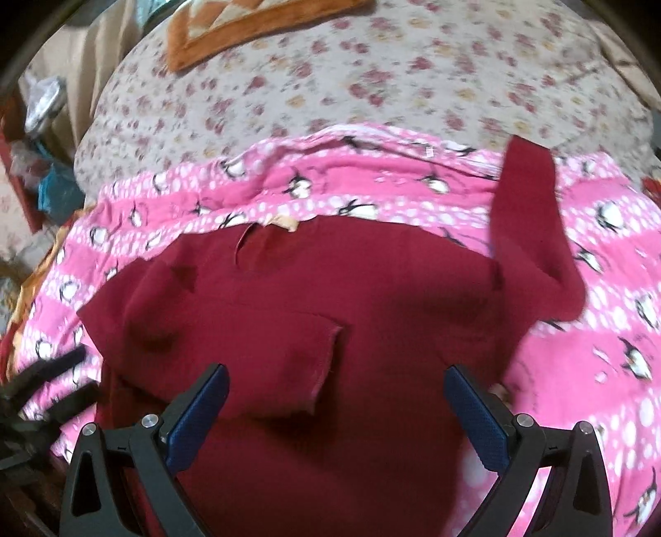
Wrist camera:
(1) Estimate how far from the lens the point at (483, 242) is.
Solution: 22.9 centimetres.
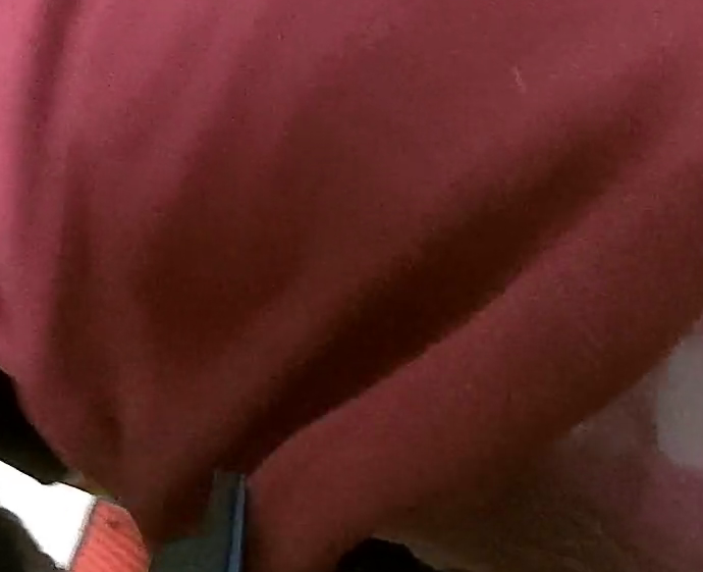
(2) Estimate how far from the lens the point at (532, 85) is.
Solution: 11.7 centimetres.
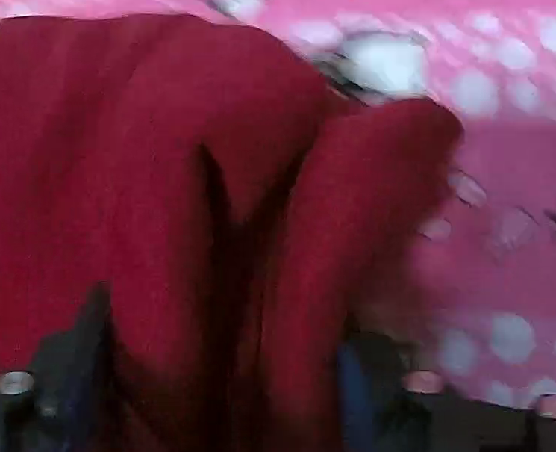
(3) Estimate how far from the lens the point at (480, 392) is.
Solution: 12.4 centimetres.
